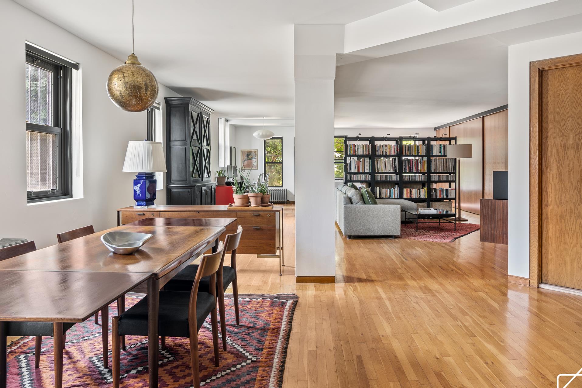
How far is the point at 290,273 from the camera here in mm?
4424

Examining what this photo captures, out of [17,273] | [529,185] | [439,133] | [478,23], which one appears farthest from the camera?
[439,133]

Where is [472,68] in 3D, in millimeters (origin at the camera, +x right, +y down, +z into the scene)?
(2367, -1633, 4932)

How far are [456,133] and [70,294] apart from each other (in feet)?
35.1

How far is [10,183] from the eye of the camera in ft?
10.8

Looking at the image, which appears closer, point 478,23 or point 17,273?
point 17,273

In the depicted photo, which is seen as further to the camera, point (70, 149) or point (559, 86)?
point (70, 149)

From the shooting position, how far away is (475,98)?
714 cm

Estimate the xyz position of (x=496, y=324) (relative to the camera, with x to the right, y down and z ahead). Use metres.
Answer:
(1.53, 0.97, 2.88)

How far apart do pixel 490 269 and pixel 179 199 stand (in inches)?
187

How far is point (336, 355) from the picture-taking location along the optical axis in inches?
97.9

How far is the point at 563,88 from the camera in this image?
3.44 m

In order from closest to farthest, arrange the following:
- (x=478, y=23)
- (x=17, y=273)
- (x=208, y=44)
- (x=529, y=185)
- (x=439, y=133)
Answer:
(x=17, y=273)
(x=478, y=23)
(x=529, y=185)
(x=208, y=44)
(x=439, y=133)

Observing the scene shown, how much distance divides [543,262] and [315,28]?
3.19m

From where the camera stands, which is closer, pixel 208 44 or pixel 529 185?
pixel 529 185

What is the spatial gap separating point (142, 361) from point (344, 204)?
4414 millimetres

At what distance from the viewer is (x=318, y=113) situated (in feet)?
12.9

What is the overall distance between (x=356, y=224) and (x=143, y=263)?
4.73 m

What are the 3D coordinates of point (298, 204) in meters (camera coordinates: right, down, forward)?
(0.09, 0.10, 3.96)

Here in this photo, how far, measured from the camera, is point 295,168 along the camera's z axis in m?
3.87

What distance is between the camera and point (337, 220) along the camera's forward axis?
7.72 metres

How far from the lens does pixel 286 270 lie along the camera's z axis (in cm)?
455

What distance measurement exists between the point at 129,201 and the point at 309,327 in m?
3.45
